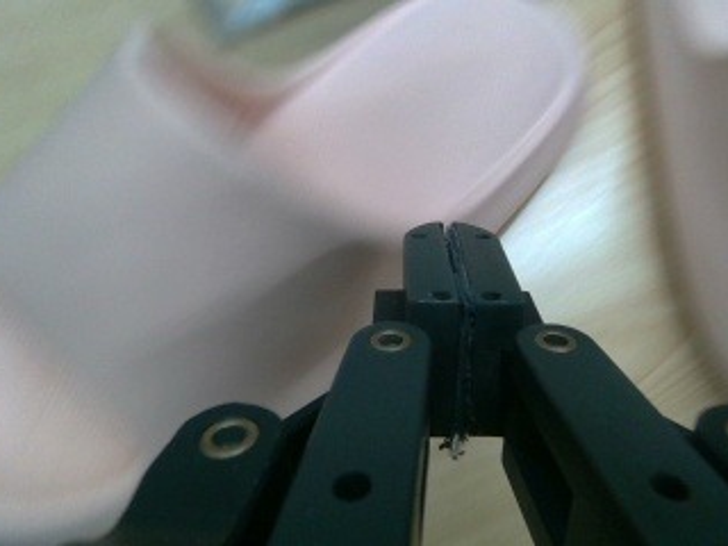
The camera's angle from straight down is 20 degrees.
